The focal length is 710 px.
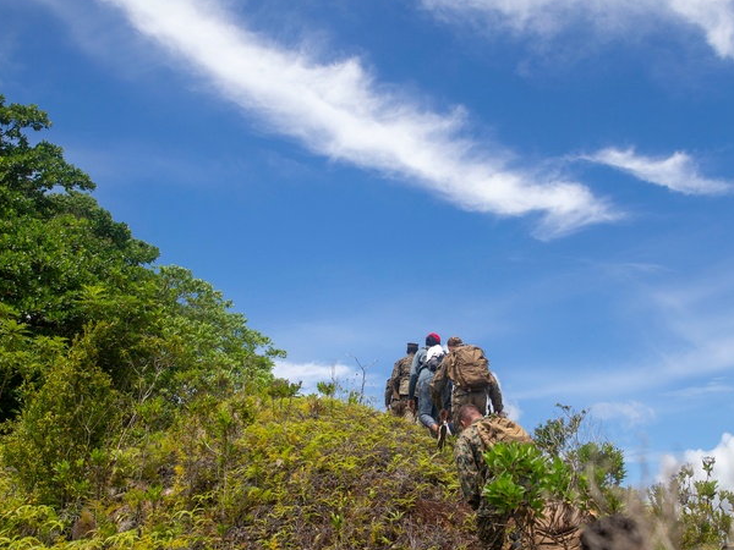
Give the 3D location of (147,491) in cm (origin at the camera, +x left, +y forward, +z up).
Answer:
(283, 927, -283)

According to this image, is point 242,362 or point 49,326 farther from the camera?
point 242,362

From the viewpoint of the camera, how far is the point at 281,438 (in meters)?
11.0

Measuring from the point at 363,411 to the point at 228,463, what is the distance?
4.03 meters

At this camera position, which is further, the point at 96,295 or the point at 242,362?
the point at 242,362

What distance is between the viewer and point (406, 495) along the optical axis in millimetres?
9607

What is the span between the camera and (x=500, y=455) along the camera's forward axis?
5652 millimetres

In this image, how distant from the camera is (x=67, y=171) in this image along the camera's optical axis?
2555 centimetres

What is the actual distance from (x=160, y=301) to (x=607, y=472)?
19.1 metres

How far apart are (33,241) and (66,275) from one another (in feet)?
3.75

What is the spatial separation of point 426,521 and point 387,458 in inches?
70.9

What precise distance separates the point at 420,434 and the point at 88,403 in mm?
5491

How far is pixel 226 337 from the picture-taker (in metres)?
26.7

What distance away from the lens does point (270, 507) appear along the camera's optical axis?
359 inches

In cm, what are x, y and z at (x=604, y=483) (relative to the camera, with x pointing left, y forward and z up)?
(-224, 642, -196)

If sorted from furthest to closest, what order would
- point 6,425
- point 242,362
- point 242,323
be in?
point 242,323 → point 242,362 → point 6,425

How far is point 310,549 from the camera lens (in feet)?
27.1

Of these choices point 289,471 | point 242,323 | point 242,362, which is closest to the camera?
point 289,471

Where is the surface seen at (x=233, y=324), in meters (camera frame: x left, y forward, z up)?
(5.42, 29.39, -2.07)

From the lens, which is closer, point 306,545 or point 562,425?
point 306,545

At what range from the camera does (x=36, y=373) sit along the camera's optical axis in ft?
43.6

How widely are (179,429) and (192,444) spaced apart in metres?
1.07

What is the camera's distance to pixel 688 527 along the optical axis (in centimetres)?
639
